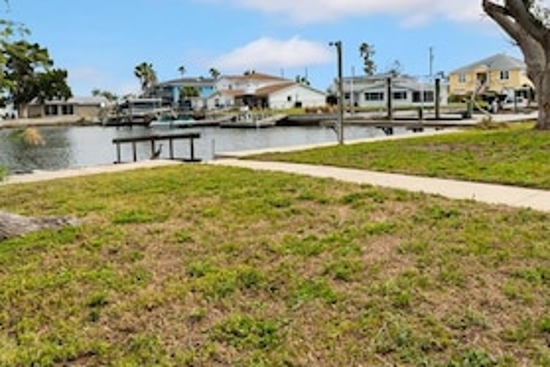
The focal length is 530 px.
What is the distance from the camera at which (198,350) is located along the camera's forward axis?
9.99 feet

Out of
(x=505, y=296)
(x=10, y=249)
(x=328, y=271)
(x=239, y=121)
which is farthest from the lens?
(x=239, y=121)

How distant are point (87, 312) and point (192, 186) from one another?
4.34 meters

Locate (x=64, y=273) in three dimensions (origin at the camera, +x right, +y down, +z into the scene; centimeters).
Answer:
(-158, 64, 434)

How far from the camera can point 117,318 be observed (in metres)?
3.52

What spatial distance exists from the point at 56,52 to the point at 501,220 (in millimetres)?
5208

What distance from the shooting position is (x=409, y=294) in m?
3.49

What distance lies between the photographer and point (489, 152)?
967 cm

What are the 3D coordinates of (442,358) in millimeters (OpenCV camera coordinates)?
(859, 856, 2765)

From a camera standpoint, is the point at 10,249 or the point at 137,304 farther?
the point at 10,249

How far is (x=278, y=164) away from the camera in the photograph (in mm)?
10209

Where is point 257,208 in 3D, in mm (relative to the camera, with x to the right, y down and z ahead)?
(-173, 239, 6214)

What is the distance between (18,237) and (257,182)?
3.35 metres

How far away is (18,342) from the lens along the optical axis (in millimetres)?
3281

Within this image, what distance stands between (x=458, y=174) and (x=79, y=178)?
6.42 m

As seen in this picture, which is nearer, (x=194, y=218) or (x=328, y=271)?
(x=328, y=271)

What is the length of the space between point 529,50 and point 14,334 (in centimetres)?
1328

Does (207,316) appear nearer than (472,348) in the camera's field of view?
No

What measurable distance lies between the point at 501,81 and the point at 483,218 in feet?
174

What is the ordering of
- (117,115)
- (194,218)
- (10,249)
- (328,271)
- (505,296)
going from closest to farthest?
(505,296), (328,271), (10,249), (194,218), (117,115)

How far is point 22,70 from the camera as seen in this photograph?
598 centimetres

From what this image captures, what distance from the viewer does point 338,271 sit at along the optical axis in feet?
13.1

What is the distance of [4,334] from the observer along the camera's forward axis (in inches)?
134
